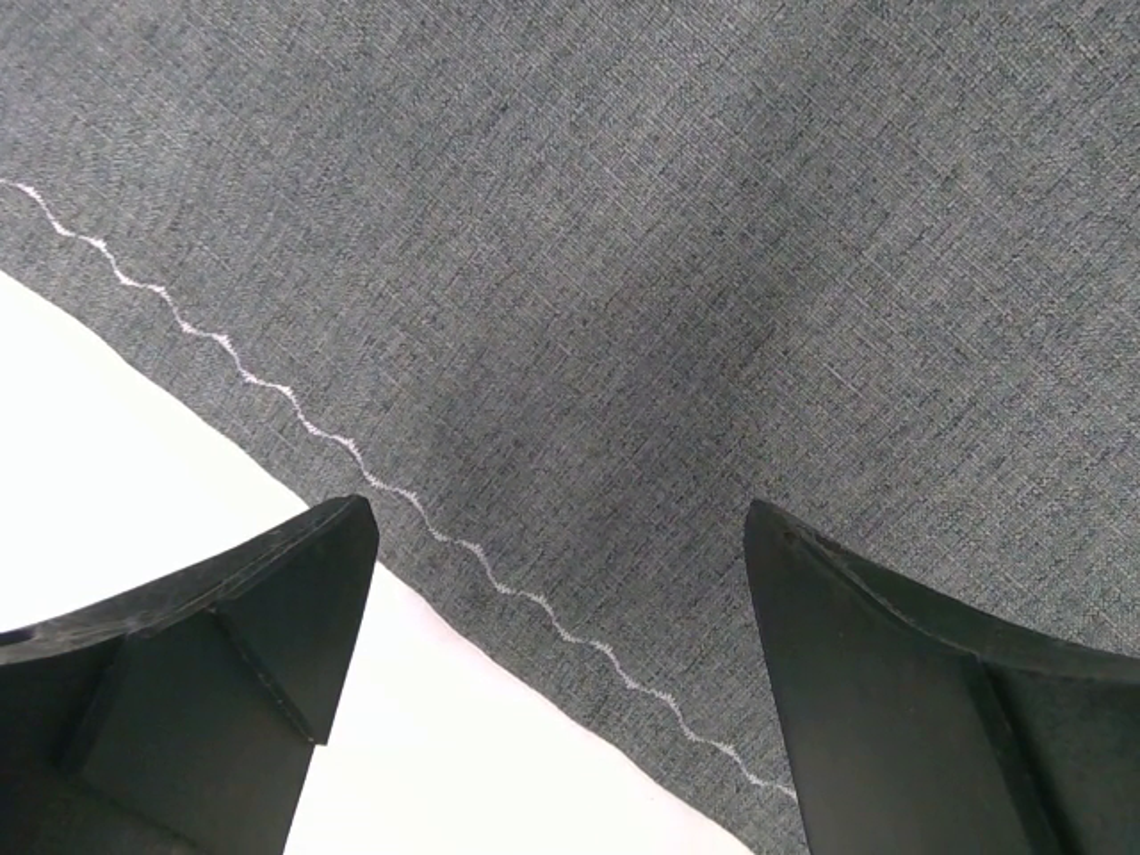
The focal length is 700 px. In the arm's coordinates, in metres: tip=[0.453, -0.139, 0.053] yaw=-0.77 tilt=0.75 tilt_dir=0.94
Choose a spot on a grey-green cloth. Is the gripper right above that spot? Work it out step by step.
Grey-green cloth: pixel (615, 271)
Spot straight below the gripper: (573, 476)
Offset right in the picture ≈ 0.011 m
Offset up in the picture ≈ 0.054 m
Picture right, in the arm's axes = (cos(yaw), sin(yaw)) = (cos(-0.77), sin(-0.77)) = (0.718, -0.696)
Picture up, in the arm's axes = (-sin(yaw), cos(yaw)) = (0.696, 0.718)
Move = offset right * picture right + offset up * picture up = 0.011 * (0.718, -0.696) + 0.054 * (0.696, 0.718) = (0.045, 0.031) m
New position = tip + move = (0.453, -0.139) + (0.045, 0.031) = (0.498, -0.108) m
Distance to move = sqrt(0.045^2 + 0.031^2) = 0.055 m
Lined up (within 0.02 m)? 0.055 >= 0.02, so no
